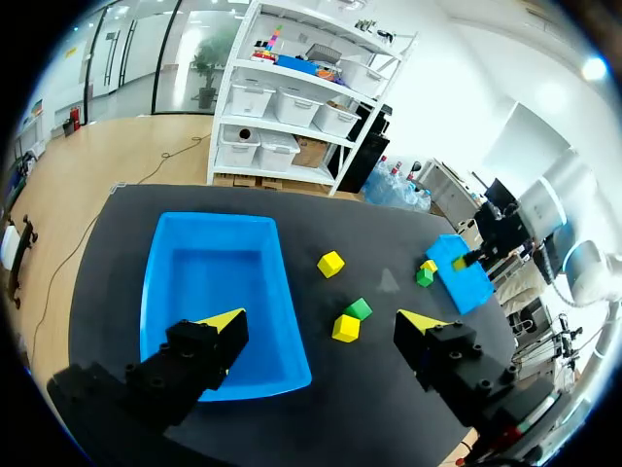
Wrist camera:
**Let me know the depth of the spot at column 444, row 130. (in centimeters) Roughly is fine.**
222 centimeters

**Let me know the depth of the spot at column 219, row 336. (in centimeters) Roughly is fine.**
8 centimeters

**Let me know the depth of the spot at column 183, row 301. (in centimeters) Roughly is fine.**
22 centimeters

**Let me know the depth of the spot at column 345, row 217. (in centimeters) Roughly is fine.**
50 centimeters

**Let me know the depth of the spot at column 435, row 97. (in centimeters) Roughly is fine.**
181 centimeters

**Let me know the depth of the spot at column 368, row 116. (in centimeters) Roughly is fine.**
147 centimeters

